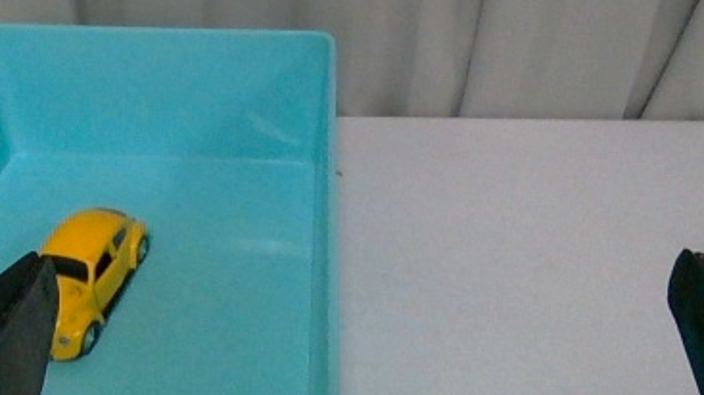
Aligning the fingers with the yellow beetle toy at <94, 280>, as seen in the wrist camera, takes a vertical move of 19.9 cm down.
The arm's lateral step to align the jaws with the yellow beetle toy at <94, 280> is 10.2 cm to the left.
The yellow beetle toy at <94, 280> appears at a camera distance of 38.0 cm.
